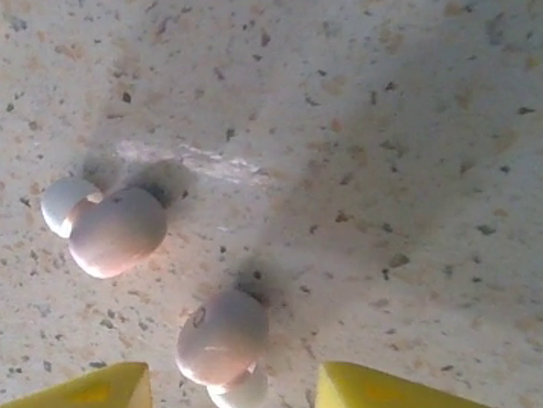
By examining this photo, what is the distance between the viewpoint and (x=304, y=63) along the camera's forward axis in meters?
0.098

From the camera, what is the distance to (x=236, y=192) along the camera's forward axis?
0.371ft

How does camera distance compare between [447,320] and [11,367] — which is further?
[11,367]

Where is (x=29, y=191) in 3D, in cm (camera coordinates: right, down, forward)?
(-5.5, -0.3, 13.1)

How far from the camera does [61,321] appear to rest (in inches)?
5.73

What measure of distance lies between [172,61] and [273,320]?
0.181ft

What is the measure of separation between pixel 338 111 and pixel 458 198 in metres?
0.024

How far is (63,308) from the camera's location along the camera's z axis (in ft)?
0.470

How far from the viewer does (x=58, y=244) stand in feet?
0.442

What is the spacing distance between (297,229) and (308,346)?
26 millimetres

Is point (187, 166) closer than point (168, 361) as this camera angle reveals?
Yes

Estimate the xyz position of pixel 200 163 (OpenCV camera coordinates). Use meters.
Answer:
(-0.014, -0.008, 0.113)

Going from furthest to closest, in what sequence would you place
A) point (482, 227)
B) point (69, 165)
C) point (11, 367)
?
point (11, 367), point (69, 165), point (482, 227)

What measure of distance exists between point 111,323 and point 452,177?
8.5 cm

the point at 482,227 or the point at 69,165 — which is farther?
the point at 69,165

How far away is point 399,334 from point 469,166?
1.40 inches

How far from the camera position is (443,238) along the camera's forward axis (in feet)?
0.339

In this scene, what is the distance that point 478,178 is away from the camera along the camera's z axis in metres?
0.097

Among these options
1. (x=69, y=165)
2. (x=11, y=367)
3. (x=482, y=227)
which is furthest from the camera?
(x=11, y=367)

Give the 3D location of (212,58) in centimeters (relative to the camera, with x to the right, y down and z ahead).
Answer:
(-1.0, -2.6, 10.3)

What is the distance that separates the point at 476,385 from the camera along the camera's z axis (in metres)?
0.113

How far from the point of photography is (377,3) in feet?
0.297
